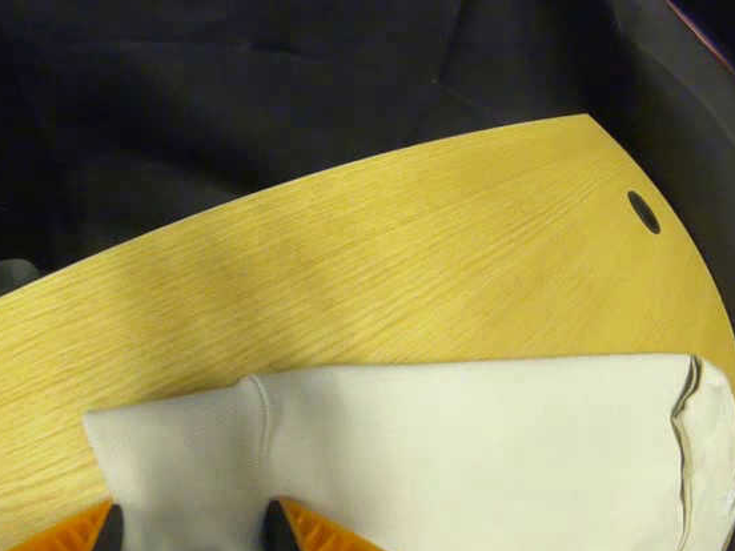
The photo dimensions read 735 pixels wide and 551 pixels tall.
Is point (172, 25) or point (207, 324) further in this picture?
point (172, 25)

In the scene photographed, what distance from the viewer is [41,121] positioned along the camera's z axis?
1.826ft

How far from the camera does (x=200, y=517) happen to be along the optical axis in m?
0.111

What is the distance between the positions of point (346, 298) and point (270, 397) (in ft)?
0.197

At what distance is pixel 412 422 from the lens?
0.526 ft

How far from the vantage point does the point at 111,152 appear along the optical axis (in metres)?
0.680

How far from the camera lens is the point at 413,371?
0.564ft

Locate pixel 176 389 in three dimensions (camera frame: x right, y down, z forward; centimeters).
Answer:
(-6.6, 4.6, 13.4)

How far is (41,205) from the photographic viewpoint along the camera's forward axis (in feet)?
2.425

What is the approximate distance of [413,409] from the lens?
0.536 ft

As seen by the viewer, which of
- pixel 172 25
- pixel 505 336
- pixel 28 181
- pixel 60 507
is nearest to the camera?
pixel 60 507

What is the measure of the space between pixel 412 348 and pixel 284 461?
0.077 metres

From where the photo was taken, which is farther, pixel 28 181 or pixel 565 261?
pixel 28 181

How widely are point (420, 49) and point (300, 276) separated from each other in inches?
24.24

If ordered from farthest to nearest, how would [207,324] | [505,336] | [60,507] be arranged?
1. [505,336]
2. [207,324]
3. [60,507]

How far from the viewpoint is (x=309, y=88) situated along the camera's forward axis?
0.655 meters

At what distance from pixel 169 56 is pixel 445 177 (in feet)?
1.717

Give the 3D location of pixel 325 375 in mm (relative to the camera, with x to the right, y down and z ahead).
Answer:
(-15, 43, 156)

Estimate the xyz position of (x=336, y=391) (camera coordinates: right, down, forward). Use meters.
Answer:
(-0.010, 0.049, 0.155)

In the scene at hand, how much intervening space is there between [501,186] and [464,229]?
0.239 ft

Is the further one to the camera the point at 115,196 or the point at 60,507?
the point at 115,196

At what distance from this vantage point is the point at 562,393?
20.0cm

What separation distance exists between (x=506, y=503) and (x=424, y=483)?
0.156ft
